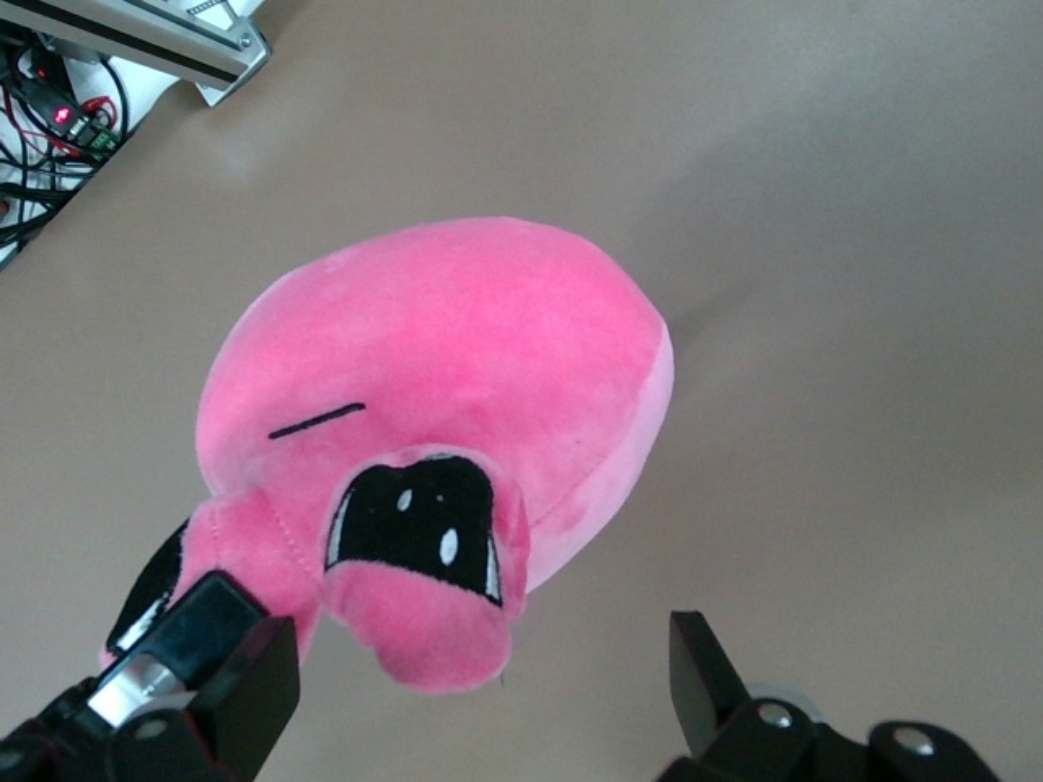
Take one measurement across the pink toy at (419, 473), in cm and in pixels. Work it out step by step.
Real size ≈ 16.6 cm
Edge pixels: (205, 392), (590, 538)
Apparent size = sqrt((590 - 205)^2 + (538 - 392)^2) = 412 px
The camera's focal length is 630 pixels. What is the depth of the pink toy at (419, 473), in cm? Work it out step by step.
Distance = focal length * real size / apparent size = 630 * 16.6 / 412 = 25.4 cm
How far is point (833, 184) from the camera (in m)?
0.501
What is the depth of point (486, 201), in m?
0.569
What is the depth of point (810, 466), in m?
0.559
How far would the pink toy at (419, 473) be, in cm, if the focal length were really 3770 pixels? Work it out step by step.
Distance = focal length * real size / apparent size = 3770 * 16.6 / 412 = 151.9 cm
